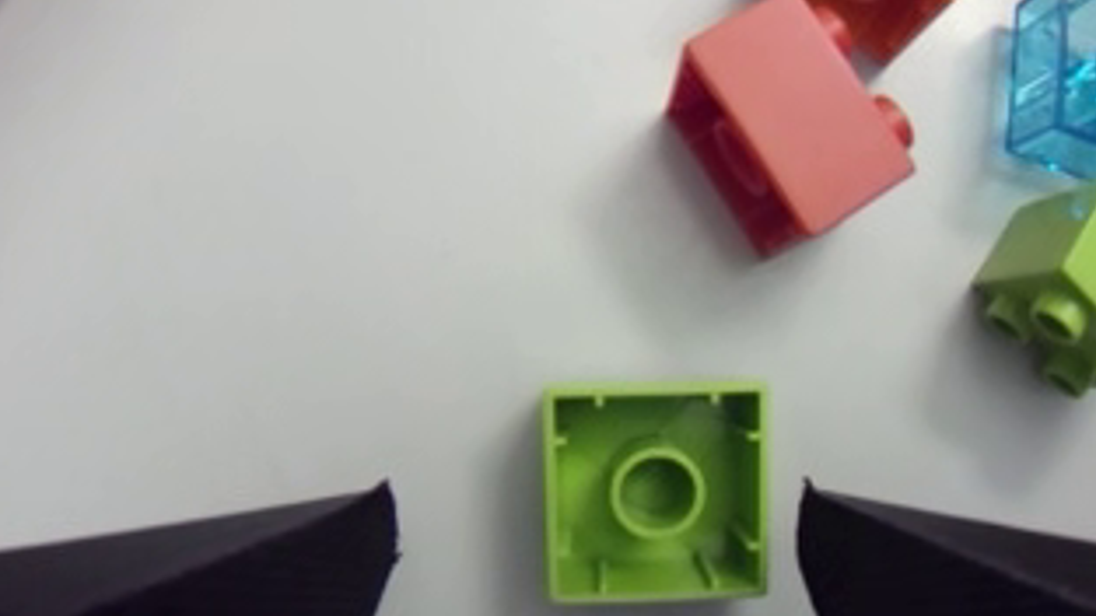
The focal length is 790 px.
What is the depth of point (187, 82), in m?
0.135
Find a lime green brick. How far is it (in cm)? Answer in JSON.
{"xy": [653, 491], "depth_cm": 11.9}
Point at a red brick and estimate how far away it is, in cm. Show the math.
Pixel: (786, 117)
Edges: (724, 22), (849, 216)
Span in the image = √((849 - 724)² + (216 - 22)²) = 231 px
Physical span ≈ 3.1 cm
Depth = focal length × physical span / span in the image = 790 × 3.1 / 231 = 10.6 cm
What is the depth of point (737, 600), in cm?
13.0
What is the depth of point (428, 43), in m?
0.135
